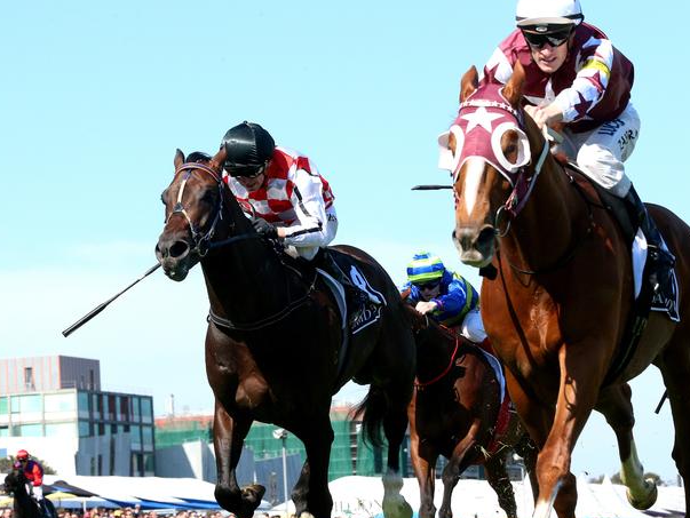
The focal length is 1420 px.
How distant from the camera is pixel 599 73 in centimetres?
796

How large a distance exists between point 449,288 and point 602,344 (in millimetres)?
7302

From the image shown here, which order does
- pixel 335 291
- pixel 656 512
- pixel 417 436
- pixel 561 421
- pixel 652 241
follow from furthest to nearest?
pixel 656 512 → pixel 417 436 → pixel 335 291 → pixel 652 241 → pixel 561 421

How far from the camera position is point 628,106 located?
8.72 m

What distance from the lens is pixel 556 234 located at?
7.45 metres

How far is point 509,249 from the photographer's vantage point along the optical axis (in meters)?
7.53

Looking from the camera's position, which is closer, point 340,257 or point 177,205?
point 177,205

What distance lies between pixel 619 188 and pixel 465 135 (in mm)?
1720

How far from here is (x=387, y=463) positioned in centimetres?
1202

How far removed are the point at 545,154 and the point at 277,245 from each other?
3355 mm

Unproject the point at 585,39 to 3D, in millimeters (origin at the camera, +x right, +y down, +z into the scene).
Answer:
(1397, -1277, 8284)

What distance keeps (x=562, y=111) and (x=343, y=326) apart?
3.47m

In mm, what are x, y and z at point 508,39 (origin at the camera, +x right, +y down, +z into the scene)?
(971, -1304, 8456)

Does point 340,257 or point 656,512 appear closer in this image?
point 340,257

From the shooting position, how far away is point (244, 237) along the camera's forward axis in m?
9.67

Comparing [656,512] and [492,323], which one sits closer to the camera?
[492,323]

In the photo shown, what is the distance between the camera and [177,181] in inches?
369

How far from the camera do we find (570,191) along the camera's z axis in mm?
7631

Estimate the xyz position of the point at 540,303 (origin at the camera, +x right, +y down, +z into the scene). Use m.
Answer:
(1.03, 0.23, 7.47)

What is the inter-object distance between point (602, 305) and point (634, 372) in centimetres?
101

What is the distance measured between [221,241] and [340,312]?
1.51 metres

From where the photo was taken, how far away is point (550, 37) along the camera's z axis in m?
8.14

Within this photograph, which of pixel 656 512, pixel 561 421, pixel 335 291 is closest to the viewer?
pixel 561 421
